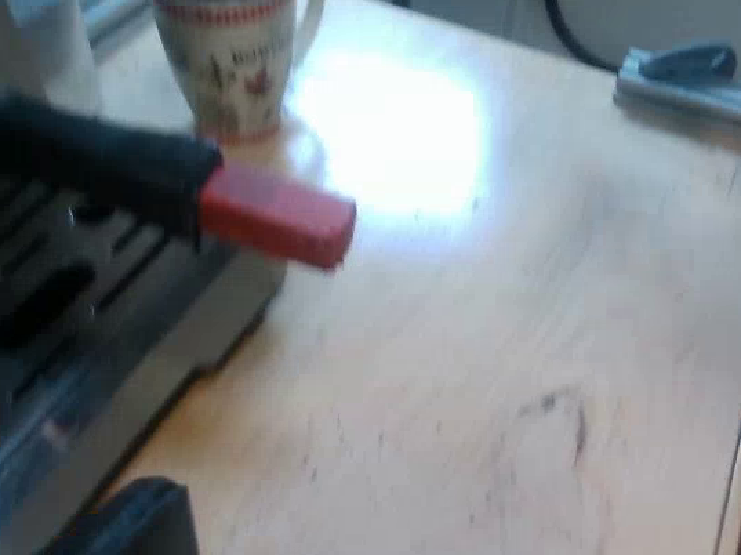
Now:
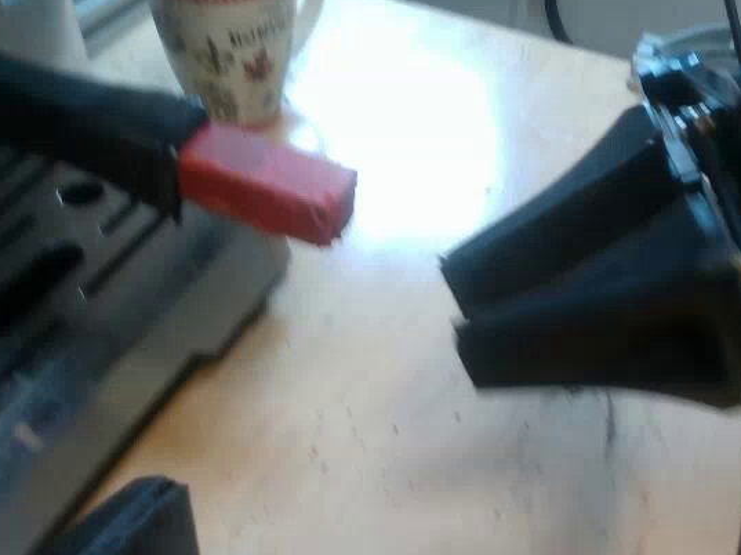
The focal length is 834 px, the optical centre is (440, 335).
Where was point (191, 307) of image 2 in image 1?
[193, 322]
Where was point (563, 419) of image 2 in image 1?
[538, 430]
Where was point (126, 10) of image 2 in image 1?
[131, 18]
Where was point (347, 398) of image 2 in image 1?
[337, 407]
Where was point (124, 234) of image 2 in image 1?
[132, 252]
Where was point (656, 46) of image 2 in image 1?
[641, 62]
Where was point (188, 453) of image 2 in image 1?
[189, 457]
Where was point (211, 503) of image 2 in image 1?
[210, 504]
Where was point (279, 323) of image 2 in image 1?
[275, 333]
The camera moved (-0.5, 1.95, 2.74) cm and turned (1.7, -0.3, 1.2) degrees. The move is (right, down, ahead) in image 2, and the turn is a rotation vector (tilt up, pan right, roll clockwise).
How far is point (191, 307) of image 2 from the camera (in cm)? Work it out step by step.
Same point in image 1: (193, 322)
Lens distortion: small
Corrected for the turn = (193, 322) rotated by (-1.7, 0.3, -1.2) degrees = (198, 352)
Disparity in y = 352 - 307 = 45 px
Pixels from centre = 352 - 335 = 17 px
Depth = (focal length × move down - pixels from centre × move ahead) / disparity = (834 × 1.95 - 17 × 2.74) / 45 = (1626.3 - 46.58) / 45 = 1579.72 / 45 = 35.1 cm
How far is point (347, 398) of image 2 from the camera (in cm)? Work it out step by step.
Same point in image 1: (337, 407)
Lens distortion: small
Corrected for the turn = (337, 407) rotated by (-1.7, 0.3, -1.2) degrees = (343, 434)
Disparity in y = 434 - 398 = 36 px
Pixels from centre = 434 - 335 = 99 px
Depth = (focal length × move down - pixels from centre × move ahead) / disparity = (834 × 1.95 - 99 × 2.74) / 36 = (1626.3 - 271.26) / 36 = 1355.04 / 36 = 37.6 cm
